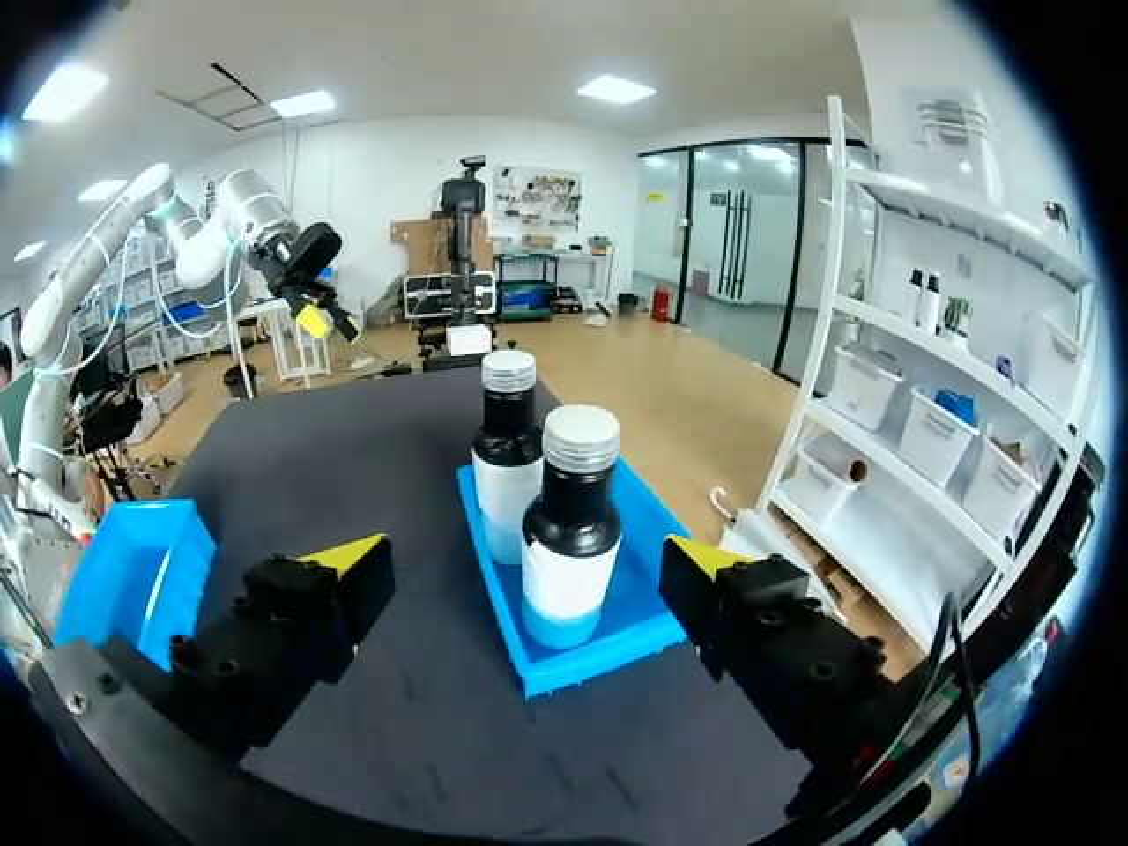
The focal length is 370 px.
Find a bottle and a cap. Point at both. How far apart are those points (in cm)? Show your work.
Bottle: pixel (573, 529), depth ≈ 20.3 cm
Cap: pixel (582, 432), depth ≈ 18.6 cm
Difference across the image ≈ 5.6 cm
Depth difference = 20.3 - 18.6 = 1.7 cm
Total distance = √(difference across the image² + depth difference²) = √(5.6² + 1.7²) = 5.9 cm
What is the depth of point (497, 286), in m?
3.88
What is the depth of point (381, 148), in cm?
308.3
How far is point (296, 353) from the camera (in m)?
2.69
